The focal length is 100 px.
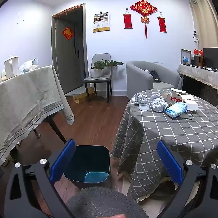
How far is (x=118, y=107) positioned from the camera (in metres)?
1.564

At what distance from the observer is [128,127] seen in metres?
0.374

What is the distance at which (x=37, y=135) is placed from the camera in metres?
0.995

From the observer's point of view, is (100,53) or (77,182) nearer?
(77,182)

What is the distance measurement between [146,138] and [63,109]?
1.882 feet

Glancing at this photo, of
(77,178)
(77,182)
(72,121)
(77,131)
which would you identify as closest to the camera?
(77,182)

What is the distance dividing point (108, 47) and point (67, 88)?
1.497 m

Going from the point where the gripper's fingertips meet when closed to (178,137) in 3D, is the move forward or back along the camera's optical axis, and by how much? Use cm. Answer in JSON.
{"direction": "forward", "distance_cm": 8.7}

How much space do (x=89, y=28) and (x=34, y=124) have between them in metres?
1.924

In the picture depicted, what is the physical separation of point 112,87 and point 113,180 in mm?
1658

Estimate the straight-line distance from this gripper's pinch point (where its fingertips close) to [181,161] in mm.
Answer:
85

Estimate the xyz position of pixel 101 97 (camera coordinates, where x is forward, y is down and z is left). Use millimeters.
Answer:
(2016, -232, 161)

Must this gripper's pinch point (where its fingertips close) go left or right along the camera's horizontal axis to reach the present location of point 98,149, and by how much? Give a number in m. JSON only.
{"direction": "left", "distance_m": 0.069}

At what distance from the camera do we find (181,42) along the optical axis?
124.0cm

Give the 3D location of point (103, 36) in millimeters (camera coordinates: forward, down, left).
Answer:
(1533, -1325, 121)

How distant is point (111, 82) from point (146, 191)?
1844mm

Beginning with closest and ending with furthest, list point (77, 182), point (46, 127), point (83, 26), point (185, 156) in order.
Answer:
point (185, 156) < point (77, 182) < point (46, 127) < point (83, 26)

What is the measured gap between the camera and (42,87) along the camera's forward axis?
47.9 cm

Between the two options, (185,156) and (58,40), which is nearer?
(185,156)

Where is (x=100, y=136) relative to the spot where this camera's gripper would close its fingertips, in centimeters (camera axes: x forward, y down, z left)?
(87.9, 24.1, 9.3)

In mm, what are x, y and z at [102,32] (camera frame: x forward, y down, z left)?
(1503, -1390, 136)

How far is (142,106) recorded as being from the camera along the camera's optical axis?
38.1cm

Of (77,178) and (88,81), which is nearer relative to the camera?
(77,178)

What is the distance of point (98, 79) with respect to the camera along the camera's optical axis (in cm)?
146.5

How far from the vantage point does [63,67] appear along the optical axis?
7.317 feet

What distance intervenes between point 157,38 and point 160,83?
882mm

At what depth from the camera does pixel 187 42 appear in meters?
1.197
